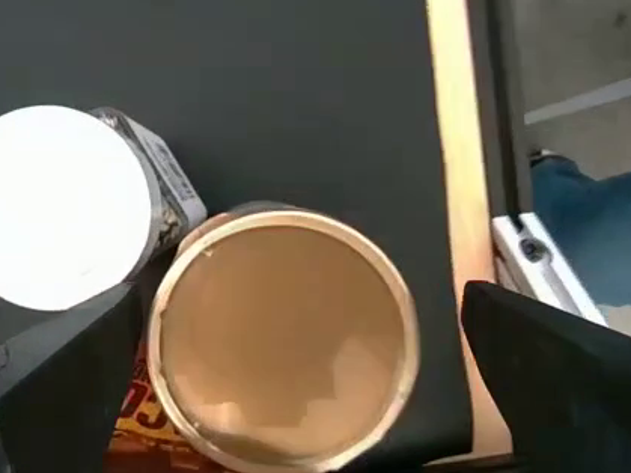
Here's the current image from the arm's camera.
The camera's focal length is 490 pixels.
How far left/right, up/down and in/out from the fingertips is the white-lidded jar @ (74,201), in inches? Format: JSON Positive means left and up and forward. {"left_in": 1.9, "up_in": 1.0, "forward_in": 0.1}
